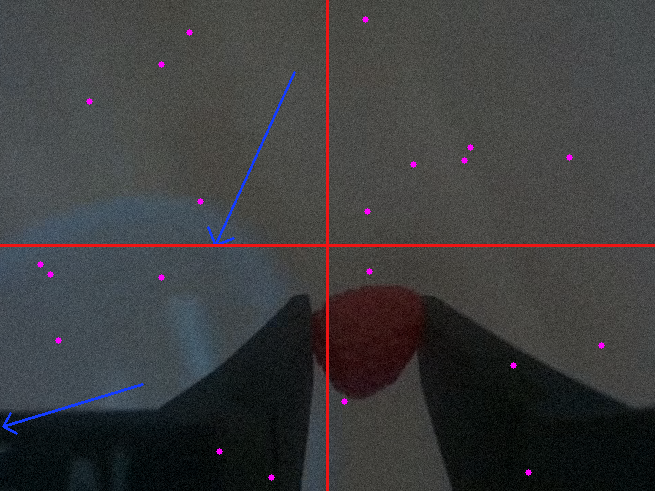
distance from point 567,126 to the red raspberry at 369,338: 172 mm
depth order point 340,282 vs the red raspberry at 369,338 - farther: Point 340,282
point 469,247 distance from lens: 211 mm
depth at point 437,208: 213 mm
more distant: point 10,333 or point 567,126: Point 10,333
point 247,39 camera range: 228 mm
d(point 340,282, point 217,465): 182 mm
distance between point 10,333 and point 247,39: 212 mm
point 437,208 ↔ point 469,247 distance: 24 mm
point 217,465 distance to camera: 38 mm
